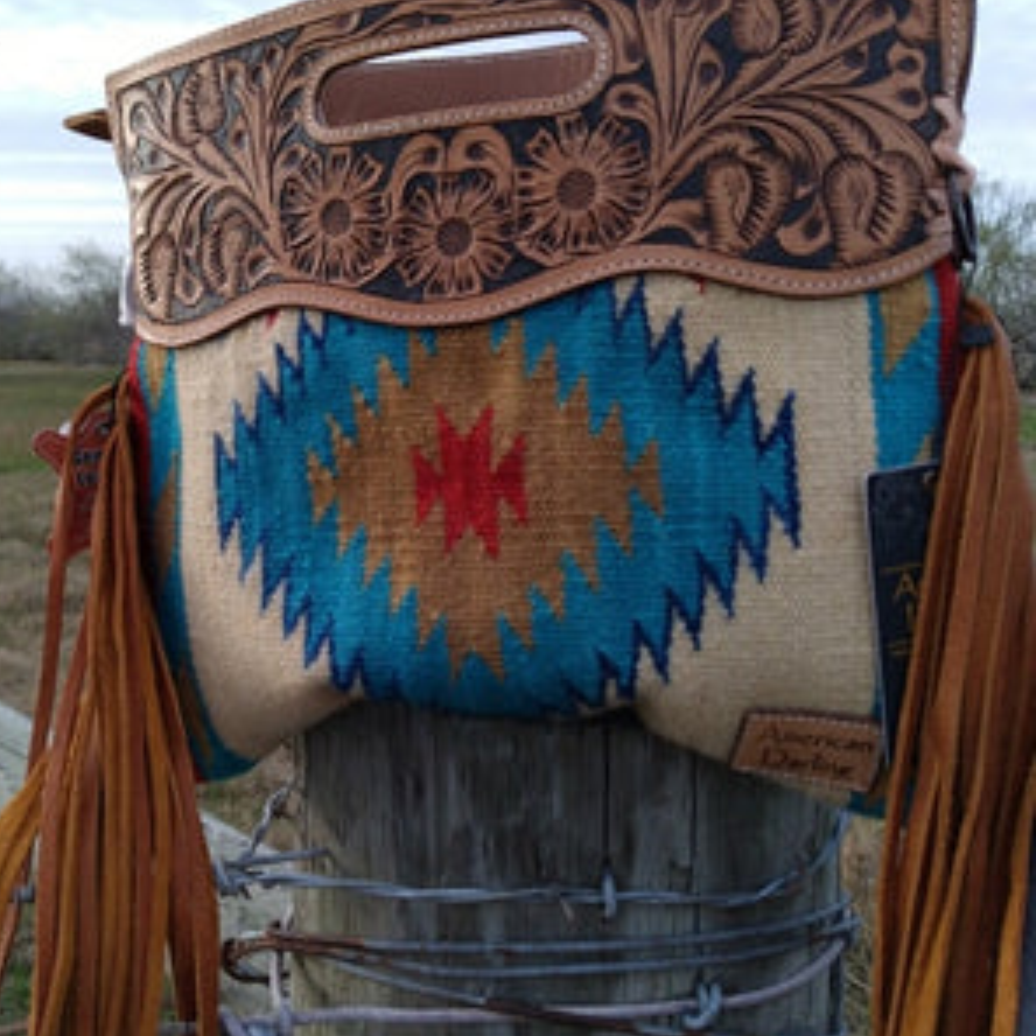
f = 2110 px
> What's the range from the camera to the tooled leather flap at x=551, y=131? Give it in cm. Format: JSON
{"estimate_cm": 68.0}
